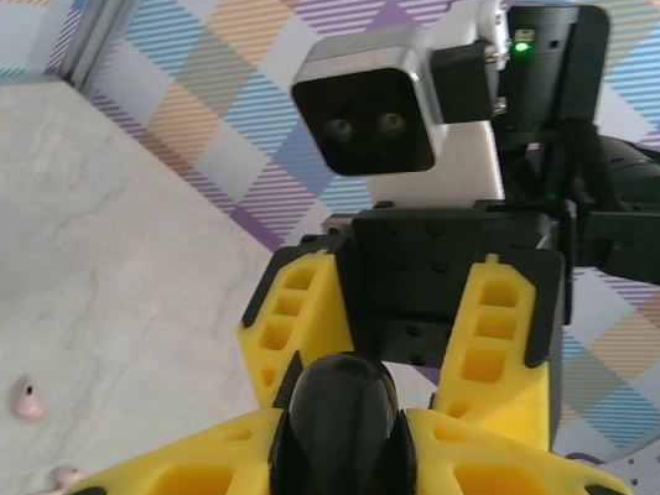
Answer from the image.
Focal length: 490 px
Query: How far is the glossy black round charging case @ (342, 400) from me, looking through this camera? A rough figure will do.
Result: 8 cm
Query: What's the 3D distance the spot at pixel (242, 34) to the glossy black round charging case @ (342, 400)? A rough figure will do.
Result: 66 cm
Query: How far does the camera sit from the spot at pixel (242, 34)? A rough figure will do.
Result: 65 cm
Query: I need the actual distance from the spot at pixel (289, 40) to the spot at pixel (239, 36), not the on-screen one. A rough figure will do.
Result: 7 cm
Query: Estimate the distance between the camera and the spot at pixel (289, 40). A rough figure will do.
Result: 65 cm
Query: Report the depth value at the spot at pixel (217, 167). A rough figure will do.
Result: 73 cm
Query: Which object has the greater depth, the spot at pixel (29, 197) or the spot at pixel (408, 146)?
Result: the spot at pixel (29, 197)
